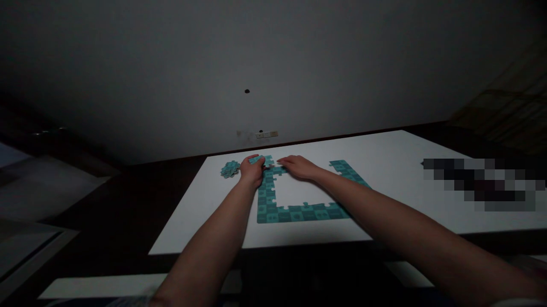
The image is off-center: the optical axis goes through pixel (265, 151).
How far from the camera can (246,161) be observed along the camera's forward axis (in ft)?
1.506

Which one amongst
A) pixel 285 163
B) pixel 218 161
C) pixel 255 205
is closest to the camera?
pixel 255 205

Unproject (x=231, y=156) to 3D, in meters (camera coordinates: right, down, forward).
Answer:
(-0.168, 0.032, 0.658)

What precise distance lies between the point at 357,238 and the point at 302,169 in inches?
8.42

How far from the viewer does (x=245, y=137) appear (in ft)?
5.167

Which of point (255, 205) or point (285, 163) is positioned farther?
point (285, 163)

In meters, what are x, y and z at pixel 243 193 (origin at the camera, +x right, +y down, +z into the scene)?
(-0.057, 0.146, 0.352)

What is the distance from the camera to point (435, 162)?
0.377 meters

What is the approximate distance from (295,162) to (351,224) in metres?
0.219

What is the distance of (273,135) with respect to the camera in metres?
1.532

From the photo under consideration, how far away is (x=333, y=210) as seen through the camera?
0.319 m

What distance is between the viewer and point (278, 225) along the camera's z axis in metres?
0.314

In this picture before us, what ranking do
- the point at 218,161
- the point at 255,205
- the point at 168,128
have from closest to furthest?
the point at 255,205
the point at 218,161
the point at 168,128

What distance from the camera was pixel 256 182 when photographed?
397 mm

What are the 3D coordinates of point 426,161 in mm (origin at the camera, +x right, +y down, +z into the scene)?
(474, 38, 386)

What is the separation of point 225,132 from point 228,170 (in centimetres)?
118.5

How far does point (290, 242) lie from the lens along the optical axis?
294 millimetres

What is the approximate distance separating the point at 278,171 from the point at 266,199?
0.441 feet

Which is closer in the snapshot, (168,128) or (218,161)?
(218,161)

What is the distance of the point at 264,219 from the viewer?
12.94 inches

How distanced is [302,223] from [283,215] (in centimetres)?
4.8

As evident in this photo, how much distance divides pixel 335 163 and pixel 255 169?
27.9cm
